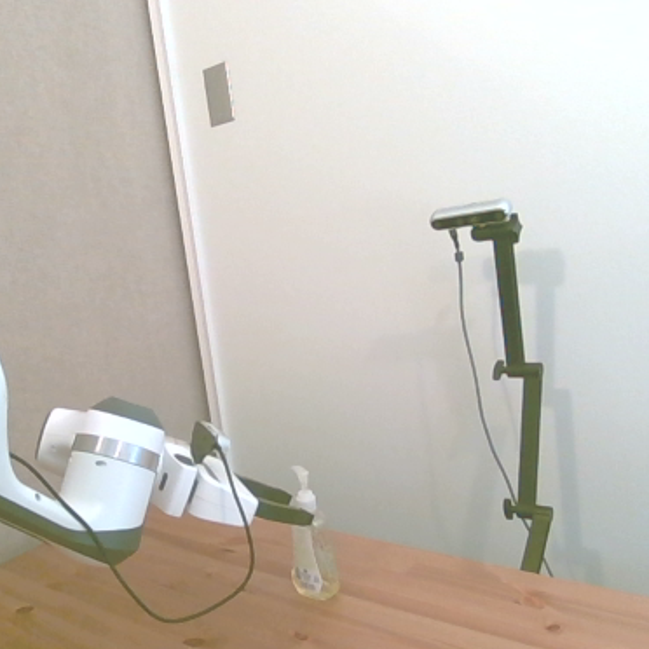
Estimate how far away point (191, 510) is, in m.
0.81
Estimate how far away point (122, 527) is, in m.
0.72
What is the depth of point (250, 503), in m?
0.81
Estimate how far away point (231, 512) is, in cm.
80.3
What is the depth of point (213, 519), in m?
0.80
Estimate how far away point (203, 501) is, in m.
0.80
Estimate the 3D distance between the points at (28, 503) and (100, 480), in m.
0.09
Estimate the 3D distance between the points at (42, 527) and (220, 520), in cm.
21.8
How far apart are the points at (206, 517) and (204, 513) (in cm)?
0.5
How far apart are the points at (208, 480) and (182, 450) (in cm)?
6.5
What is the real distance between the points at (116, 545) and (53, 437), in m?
0.16
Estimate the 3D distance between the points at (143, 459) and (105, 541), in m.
0.09
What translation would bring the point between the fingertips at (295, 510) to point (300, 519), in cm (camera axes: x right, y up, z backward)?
0.4, -0.5, 4.9
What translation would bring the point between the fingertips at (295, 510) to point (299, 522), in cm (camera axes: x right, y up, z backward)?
0.1, -0.9, 4.9
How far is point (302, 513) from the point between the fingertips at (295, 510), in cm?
5.0
